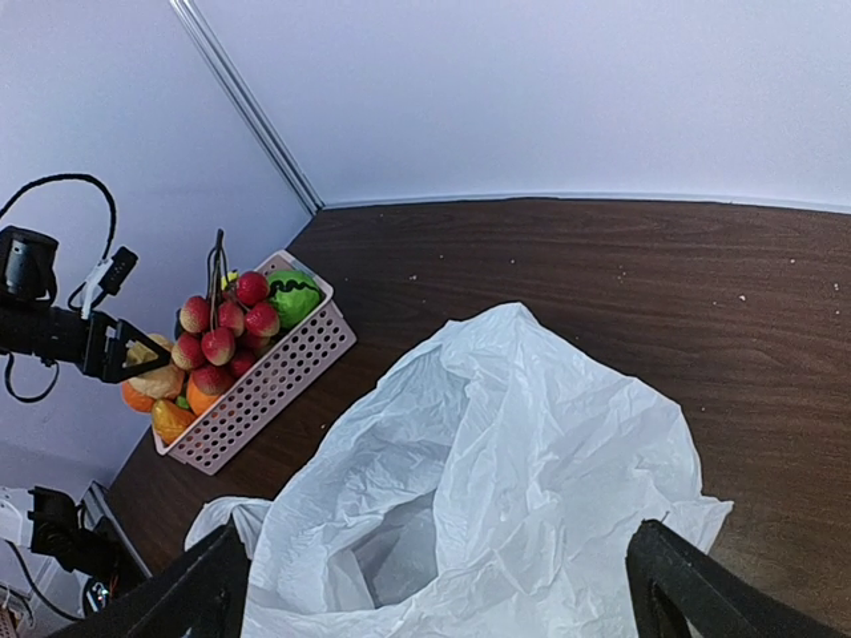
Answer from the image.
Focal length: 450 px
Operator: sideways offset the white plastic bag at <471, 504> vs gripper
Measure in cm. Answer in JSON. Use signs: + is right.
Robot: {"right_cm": 1.9}
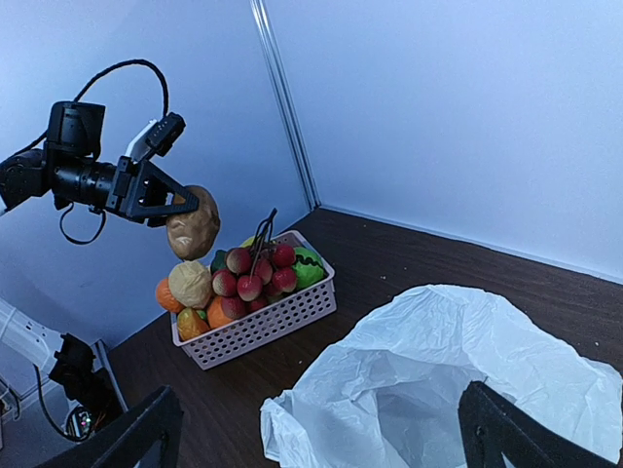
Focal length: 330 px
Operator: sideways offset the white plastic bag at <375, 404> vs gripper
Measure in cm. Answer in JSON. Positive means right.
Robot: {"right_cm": 5.9}
